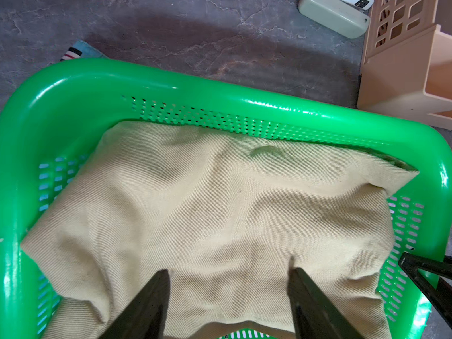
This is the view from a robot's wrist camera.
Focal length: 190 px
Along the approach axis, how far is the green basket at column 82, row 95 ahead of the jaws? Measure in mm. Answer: About 87 mm
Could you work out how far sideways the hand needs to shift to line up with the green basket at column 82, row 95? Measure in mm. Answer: Left: 109 mm
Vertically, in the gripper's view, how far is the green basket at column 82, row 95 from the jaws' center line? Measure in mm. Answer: Up: 70 mm
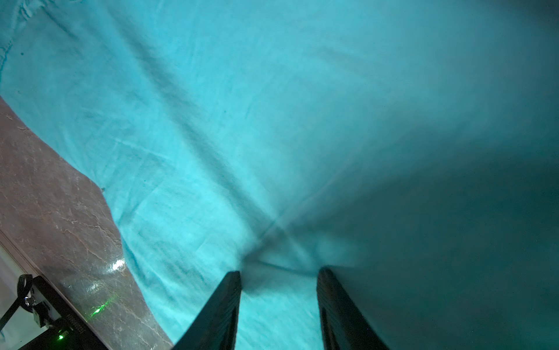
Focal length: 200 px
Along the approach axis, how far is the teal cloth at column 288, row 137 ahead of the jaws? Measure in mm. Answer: About 24 mm
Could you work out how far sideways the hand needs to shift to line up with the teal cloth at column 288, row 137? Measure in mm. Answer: Right: 5 mm
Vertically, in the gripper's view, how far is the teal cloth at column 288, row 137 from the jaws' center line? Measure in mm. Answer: Up: 62 mm
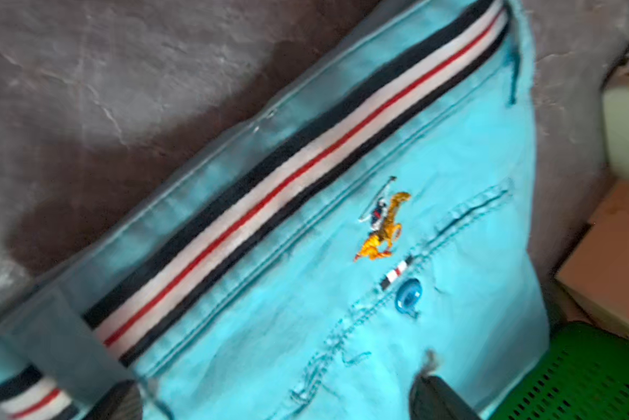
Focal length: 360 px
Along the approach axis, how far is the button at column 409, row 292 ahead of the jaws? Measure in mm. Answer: About 70 mm
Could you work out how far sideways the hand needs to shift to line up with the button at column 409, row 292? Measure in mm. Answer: Right: 62 mm
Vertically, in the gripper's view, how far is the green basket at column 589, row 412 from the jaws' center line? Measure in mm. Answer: Down: 200 mm
